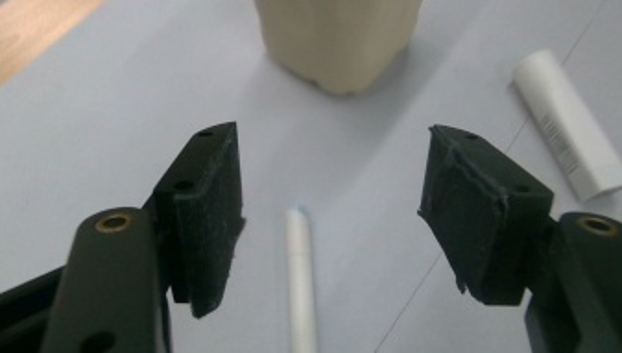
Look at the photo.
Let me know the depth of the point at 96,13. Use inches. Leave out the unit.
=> 11.9
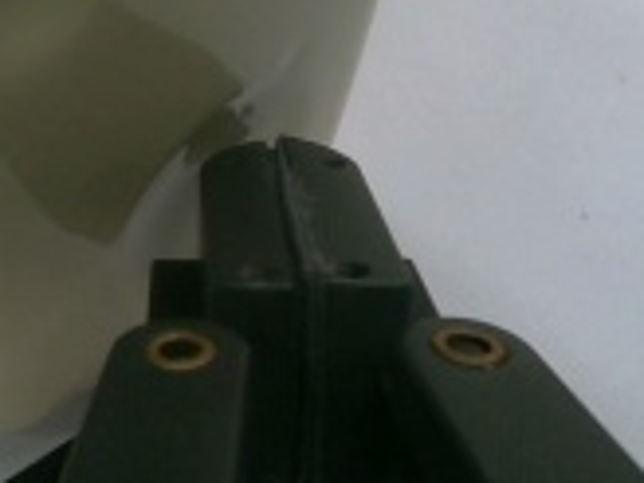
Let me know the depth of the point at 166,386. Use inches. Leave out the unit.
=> 2.6
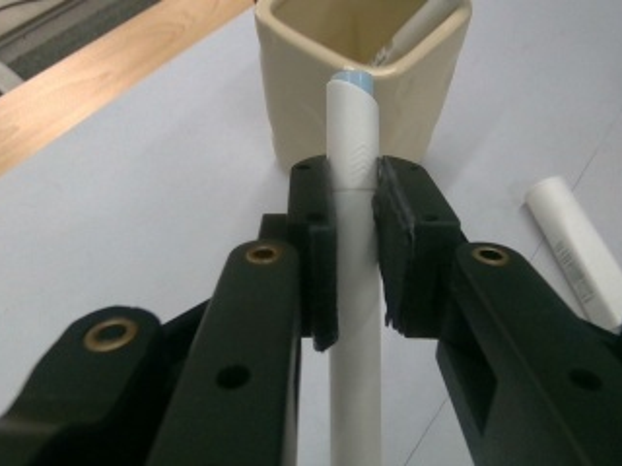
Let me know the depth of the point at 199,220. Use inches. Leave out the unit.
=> 10.3
